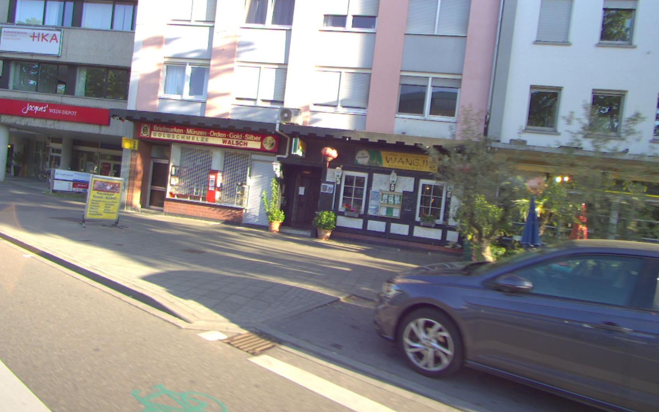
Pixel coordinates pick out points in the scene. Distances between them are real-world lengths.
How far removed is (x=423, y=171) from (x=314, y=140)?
4.20m

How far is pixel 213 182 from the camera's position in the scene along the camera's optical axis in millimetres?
15538

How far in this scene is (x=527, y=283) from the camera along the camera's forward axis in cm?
311

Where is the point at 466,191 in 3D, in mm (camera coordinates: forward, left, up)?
(6670, -2408, 243)

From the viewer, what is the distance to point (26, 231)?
29.9ft

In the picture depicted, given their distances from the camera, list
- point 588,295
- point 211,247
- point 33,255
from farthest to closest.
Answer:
point 211,247 → point 33,255 → point 588,295

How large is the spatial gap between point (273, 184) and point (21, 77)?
2270 centimetres

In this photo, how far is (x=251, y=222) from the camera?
15214 mm

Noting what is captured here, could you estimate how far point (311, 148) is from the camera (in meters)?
14.6

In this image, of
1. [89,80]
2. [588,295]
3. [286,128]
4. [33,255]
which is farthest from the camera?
[89,80]

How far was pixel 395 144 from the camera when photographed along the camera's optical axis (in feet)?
42.6

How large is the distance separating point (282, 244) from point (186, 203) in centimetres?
588

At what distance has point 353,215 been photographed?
14.0 m

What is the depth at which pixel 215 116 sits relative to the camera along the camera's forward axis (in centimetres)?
1546

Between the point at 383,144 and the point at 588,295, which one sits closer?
the point at 588,295

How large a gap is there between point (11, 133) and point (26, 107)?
900cm

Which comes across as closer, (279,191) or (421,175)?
(421,175)

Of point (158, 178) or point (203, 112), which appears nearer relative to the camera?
point (203, 112)

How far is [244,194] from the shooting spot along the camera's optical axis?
1512cm

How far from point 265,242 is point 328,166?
405 centimetres

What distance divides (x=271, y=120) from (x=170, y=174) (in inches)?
184

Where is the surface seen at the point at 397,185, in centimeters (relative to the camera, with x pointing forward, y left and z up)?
(1391, -248, 70)

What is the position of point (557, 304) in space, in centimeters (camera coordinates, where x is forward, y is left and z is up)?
(306, -184, -76)
